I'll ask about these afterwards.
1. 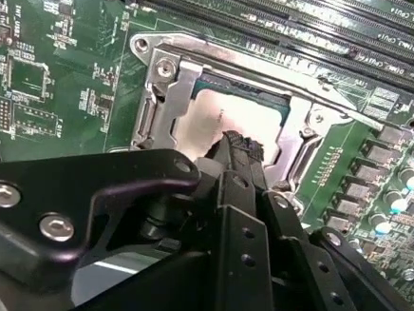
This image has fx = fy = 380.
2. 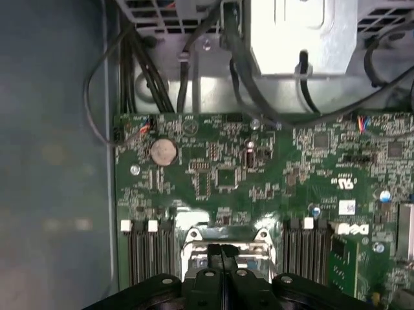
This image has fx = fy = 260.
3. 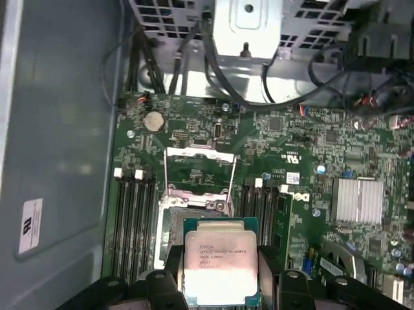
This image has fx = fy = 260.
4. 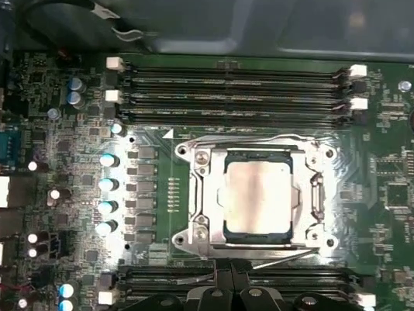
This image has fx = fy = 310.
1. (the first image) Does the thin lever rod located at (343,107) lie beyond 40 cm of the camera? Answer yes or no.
No.
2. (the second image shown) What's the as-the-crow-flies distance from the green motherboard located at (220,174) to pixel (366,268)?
Approx. 14.2 cm.
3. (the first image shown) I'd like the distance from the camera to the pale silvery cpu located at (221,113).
Approx. 16.4 cm.
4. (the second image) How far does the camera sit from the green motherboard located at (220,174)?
Approx. 20.3 cm.
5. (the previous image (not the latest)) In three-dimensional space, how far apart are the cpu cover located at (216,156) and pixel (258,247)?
Approx. 12.3 cm.
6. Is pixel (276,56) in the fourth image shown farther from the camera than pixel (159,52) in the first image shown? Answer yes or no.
Yes.
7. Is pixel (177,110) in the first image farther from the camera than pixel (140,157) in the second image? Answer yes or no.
No.
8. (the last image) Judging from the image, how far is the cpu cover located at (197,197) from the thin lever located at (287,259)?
Approx. 6.7 cm.
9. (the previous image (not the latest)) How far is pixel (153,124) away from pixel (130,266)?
Approx. 14.5 cm.
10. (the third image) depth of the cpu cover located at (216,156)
Approx. 26.1 cm.
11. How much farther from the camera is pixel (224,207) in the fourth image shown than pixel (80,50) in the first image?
2.5 cm.
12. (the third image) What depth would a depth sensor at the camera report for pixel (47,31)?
Approx. 14.9 cm.
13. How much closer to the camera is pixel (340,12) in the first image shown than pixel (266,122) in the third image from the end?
4.9 cm.
